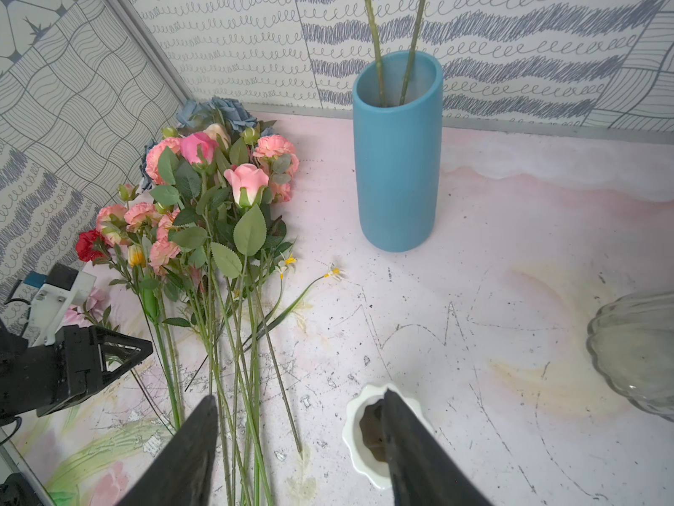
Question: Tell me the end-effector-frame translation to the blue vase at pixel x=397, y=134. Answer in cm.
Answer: Travel 8.1 cm right, 6.1 cm up and 18.7 cm forward.

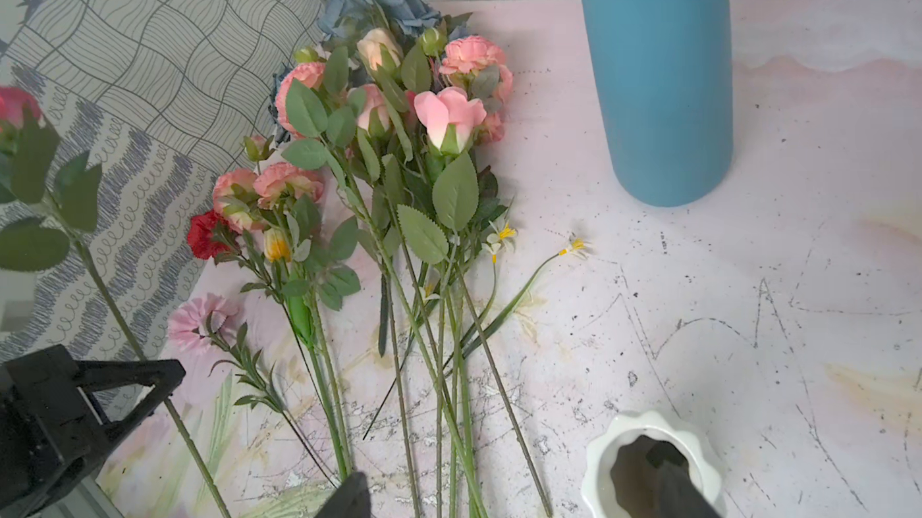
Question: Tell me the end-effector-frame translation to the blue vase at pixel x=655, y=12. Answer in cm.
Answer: Travel 7.3 cm right, 8.5 cm up and 18.5 cm forward.

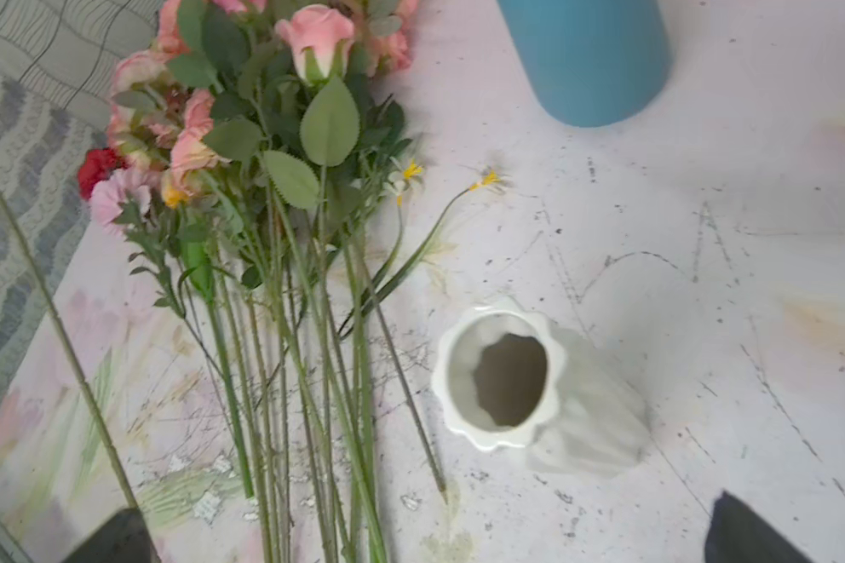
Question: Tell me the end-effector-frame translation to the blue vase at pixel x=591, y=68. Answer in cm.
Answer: Travel 10.4 cm right, 0.0 cm up and 29.9 cm forward.

